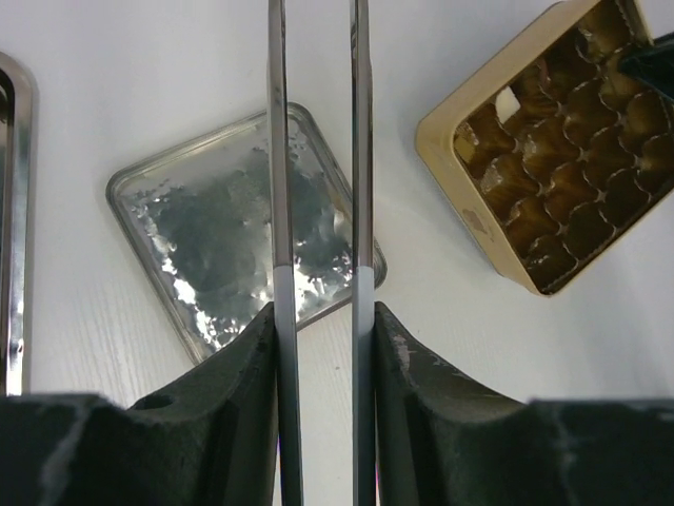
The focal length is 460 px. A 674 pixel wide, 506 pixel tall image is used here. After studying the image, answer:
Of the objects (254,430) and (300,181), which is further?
(300,181)

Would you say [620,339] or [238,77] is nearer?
[238,77]

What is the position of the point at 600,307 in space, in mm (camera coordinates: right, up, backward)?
(284, -58, -491)

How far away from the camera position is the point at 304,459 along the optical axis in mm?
391

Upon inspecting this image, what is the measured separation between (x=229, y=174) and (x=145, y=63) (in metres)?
0.116

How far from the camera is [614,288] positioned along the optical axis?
0.498m

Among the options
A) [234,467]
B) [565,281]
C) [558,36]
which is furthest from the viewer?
[565,281]

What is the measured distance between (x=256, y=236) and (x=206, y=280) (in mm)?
56

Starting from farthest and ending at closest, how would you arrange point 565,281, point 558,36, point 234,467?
point 565,281 → point 558,36 → point 234,467

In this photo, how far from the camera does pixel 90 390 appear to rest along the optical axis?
0.348 metres

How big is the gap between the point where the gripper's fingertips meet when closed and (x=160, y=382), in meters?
0.268

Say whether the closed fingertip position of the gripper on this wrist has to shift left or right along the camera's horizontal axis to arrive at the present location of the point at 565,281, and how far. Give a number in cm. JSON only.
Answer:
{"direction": "right", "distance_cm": 19.4}

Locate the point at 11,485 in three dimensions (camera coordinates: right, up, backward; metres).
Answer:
(-0.022, -0.016, -0.030)

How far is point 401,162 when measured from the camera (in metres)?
0.440

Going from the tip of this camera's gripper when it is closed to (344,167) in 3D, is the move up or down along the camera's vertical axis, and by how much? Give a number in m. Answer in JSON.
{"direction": "up", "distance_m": 0.099}

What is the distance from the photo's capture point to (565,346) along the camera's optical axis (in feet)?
1.551

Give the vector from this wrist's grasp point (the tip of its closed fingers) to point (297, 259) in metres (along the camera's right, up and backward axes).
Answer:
(-0.031, 0.013, -0.250)

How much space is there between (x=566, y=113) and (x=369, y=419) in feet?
1.211

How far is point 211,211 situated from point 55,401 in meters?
0.362

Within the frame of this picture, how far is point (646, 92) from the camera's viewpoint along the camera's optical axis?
1.200ft

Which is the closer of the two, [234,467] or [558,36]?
[234,467]

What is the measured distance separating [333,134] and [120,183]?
0.620ft

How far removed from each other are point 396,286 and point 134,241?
231 mm

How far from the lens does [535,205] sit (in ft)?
1.325

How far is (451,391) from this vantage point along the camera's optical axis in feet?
0.256

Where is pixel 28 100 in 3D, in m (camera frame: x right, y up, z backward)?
(-0.239, 0.118, -0.347)

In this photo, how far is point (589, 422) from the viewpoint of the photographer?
1.31 inches
